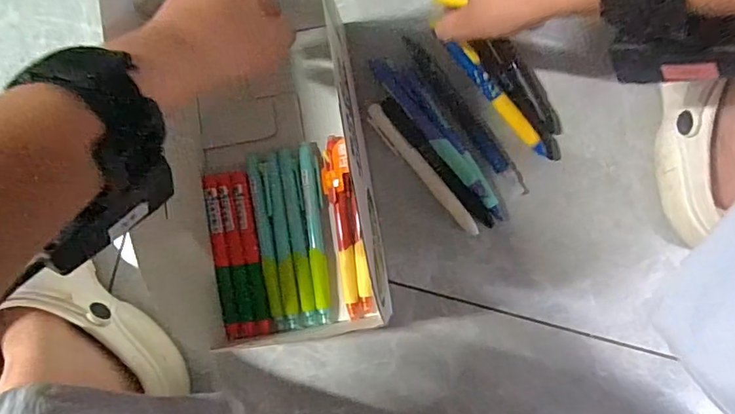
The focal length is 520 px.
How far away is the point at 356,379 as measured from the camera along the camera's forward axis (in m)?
0.404

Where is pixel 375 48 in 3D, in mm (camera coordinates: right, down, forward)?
(6, -128, 418)

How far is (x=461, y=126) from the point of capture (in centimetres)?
40.4

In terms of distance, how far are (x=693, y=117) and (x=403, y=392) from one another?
11.14 inches

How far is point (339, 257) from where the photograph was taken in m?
0.406

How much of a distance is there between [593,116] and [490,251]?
133 mm

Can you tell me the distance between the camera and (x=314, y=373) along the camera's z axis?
1.347ft

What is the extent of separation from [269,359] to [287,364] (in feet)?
0.051

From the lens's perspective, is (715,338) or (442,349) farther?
(442,349)

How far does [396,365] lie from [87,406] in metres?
0.235

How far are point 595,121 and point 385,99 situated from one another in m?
0.165

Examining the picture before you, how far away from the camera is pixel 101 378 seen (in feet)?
1.178

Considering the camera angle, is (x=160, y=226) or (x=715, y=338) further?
(x=160, y=226)

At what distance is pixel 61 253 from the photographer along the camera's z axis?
22.9cm

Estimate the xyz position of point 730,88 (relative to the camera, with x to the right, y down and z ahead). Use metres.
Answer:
(0.227, -0.074, 0.323)

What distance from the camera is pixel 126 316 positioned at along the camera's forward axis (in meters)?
0.396

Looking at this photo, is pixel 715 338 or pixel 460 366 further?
pixel 460 366

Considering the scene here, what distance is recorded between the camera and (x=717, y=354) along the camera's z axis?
176 millimetres

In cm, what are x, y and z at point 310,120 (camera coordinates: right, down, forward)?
(-4.5, -6.9, 40.8)

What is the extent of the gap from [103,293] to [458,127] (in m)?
0.307

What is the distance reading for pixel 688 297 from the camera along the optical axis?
0.605 feet
